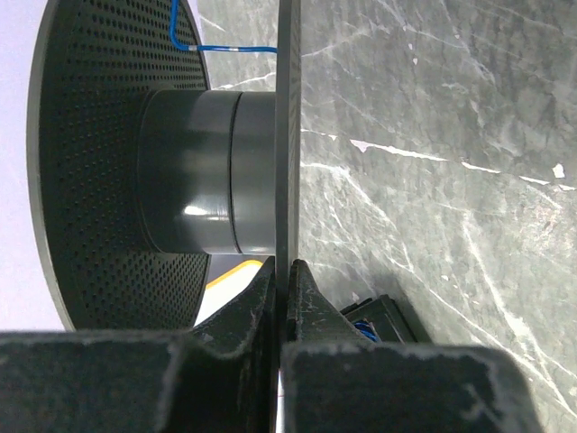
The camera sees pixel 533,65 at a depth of 21.6 cm.
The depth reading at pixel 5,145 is 44.5 cm.
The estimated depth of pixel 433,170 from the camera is 29.6 cm.
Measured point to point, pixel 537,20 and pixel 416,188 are 14.1 cm apart.
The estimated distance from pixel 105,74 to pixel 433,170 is 23.9 cm.
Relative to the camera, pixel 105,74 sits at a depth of 13.0 cm.
